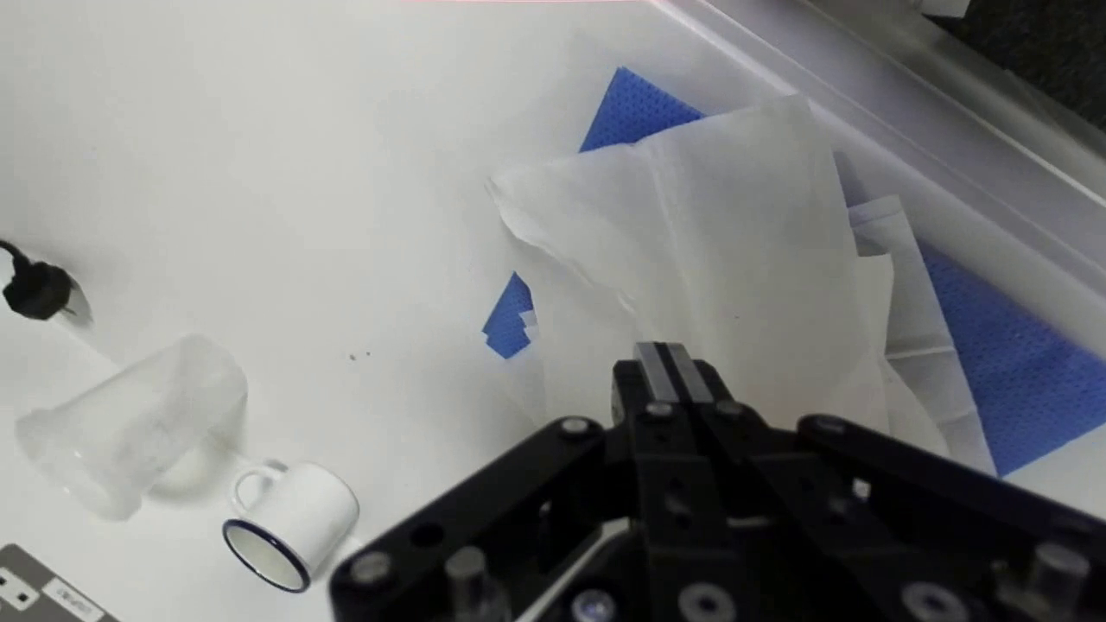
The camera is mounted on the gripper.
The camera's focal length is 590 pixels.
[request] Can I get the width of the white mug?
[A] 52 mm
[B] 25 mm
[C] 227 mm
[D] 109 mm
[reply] D
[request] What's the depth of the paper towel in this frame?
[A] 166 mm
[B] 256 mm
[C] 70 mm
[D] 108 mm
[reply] B
